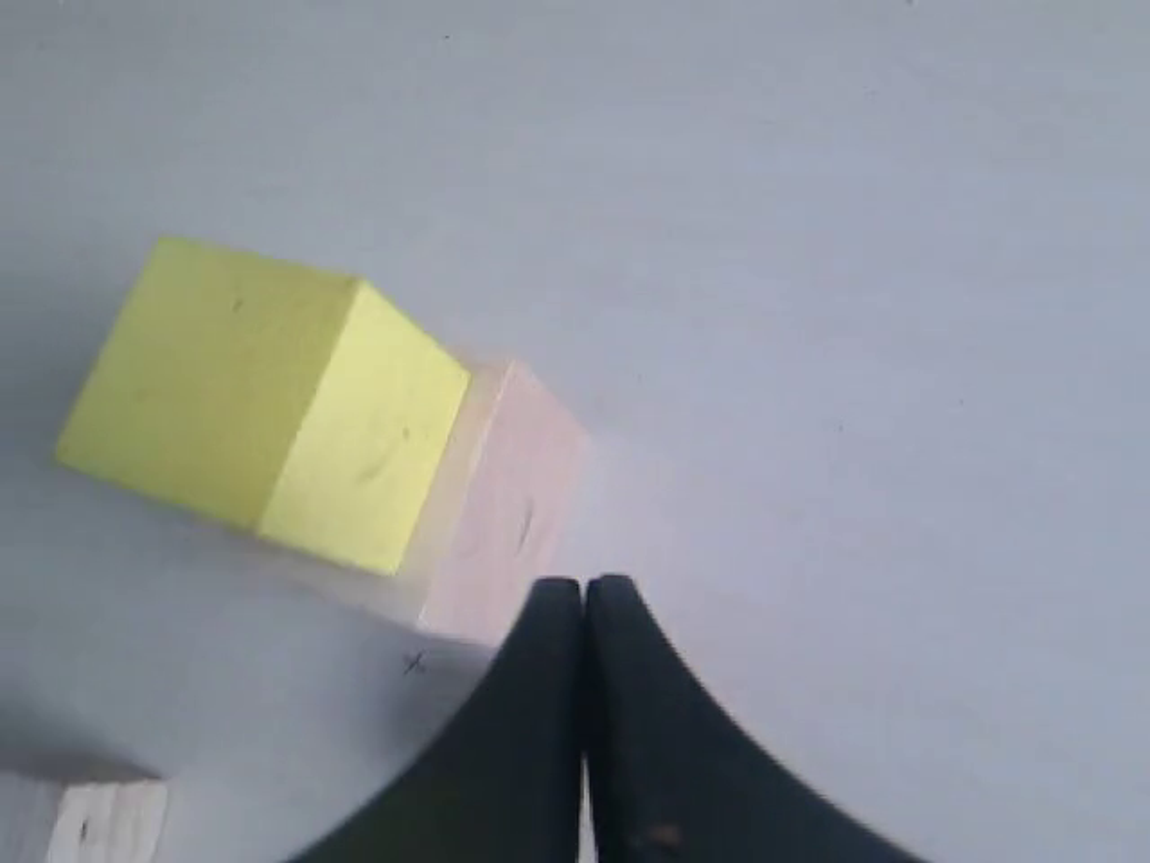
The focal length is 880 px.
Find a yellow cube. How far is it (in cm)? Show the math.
Position in the image: (265, 396)
Edge pixels: (111, 335), (440, 454)
Span in the image = sqrt((440 - 111)^2 + (454 - 335)^2) = 350 px
Actual span ≈ 8.1 cm
Distance = focal length * actual span / span in the image = 880 * 8.1 / 350 = 20.4 cm
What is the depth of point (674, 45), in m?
0.35
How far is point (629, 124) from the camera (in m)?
0.34
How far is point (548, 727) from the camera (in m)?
0.08
